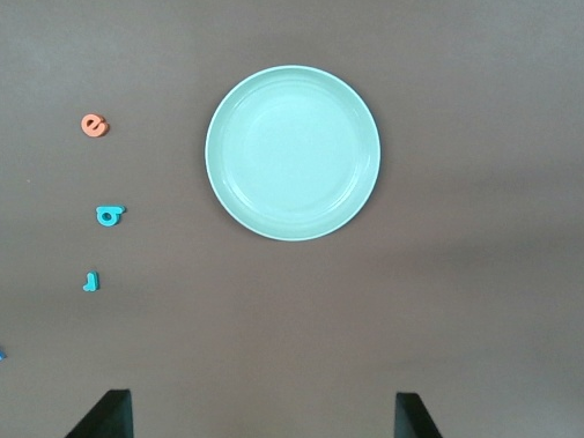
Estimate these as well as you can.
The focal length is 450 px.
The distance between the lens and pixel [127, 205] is 55.6cm.
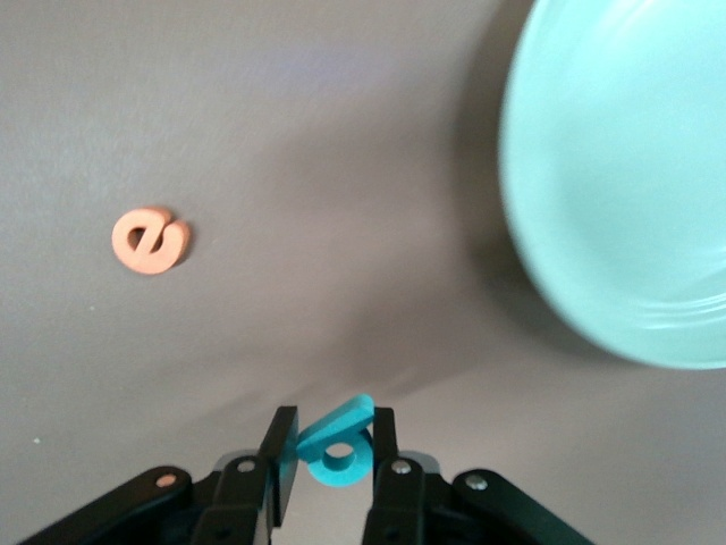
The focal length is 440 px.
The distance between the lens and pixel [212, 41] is 15.9cm.
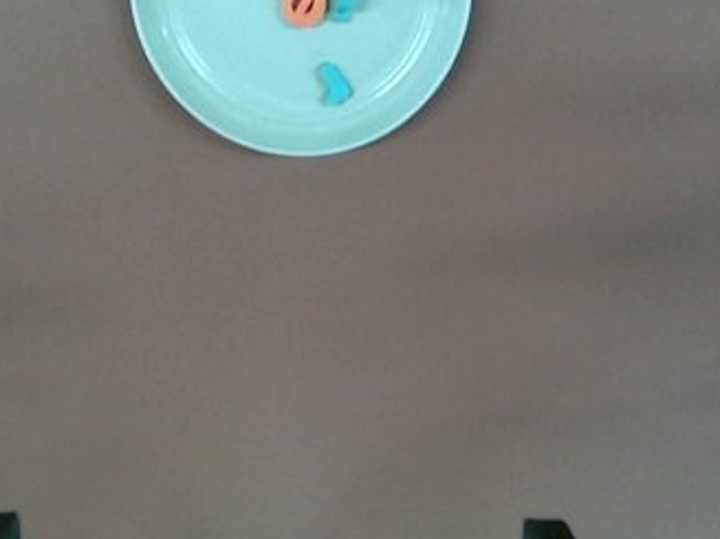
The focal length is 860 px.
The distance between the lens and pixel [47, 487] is 65.0cm.
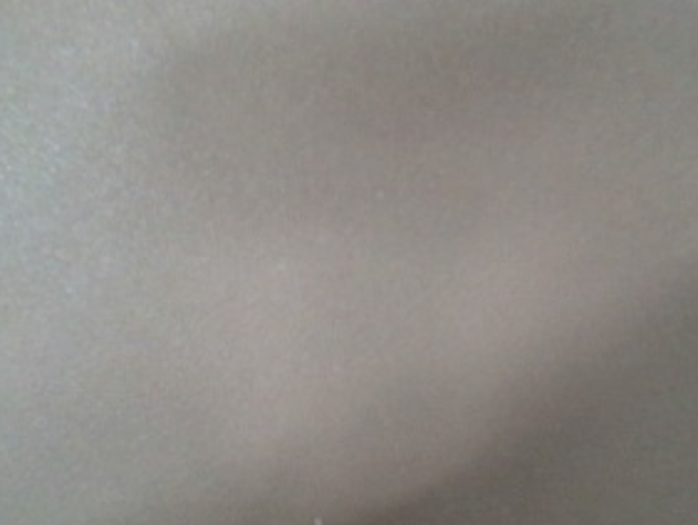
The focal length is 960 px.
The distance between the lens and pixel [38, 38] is 14.6cm.
